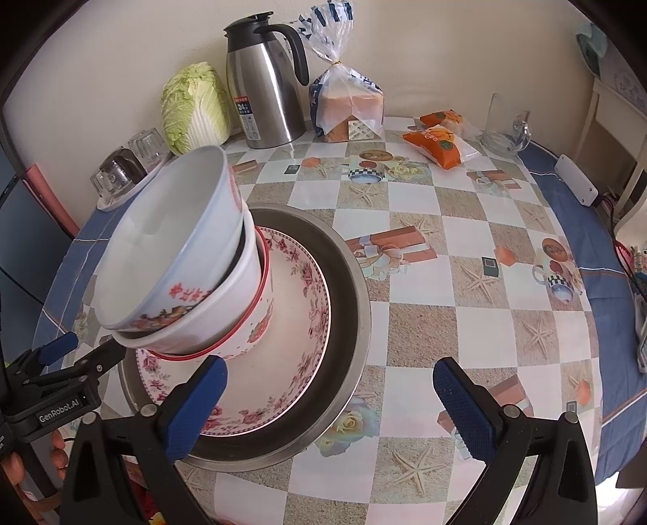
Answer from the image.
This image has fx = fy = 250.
Quick one: depth of the pink floral plate at pixel column 299, row 323, in m?

0.195

I need to know: is the surface at column 529, row 242 nearer the camera than the bagged bread loaf at pixel column 348, row 109 is? Write 1 for yes and 0 for no.

1

For the log: distance between the steel basin at pixel column 348, row 315 and the white bowl at pixel column 170, row 242, in m?

0.130

Which of the surface at column 478, row 260 or the white bowl at pixel column 170, row 242 is the shorter distance from the camera?

white bowl at pixel column 170, row 242

quick q: the steel basin at pixel column 348, row 315 farther from cam than the strawberry-print bowl at pixel column 243, row 315? Write 1 for yes and 0 for no.

1

Depth to the surface at column 316, row 179, please. In m, please.

0.340

